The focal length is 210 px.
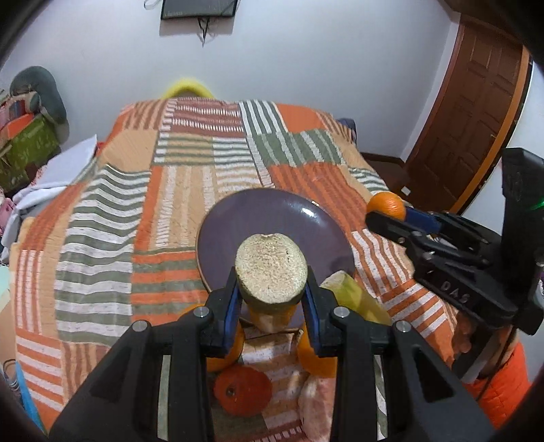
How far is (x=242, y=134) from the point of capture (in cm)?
46.2

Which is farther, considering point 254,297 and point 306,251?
point 306,251

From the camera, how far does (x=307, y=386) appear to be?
0.15 metres

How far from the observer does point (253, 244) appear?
10.6 centimetres

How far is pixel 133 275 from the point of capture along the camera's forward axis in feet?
0.62

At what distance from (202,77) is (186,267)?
1.20 meters

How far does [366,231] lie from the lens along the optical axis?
0.32m

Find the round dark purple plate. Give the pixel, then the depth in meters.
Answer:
[258, 221], 0.275 meters

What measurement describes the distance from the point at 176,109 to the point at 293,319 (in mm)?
509

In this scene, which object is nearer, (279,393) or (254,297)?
(254,297)

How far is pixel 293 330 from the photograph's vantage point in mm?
187

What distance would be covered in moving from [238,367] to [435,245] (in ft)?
0.58

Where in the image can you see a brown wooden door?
(475,102)

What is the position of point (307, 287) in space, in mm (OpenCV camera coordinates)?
(17, 33, 97)

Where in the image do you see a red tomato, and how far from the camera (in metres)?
[242,391], 0.118 metres

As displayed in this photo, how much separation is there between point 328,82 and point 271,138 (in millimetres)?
1106

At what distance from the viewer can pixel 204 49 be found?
32.77 inches

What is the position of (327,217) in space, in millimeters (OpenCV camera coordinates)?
(79, -3, 295)

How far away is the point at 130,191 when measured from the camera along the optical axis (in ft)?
0.91

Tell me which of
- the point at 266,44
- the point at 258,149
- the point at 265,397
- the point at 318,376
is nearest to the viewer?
the point at 265,397
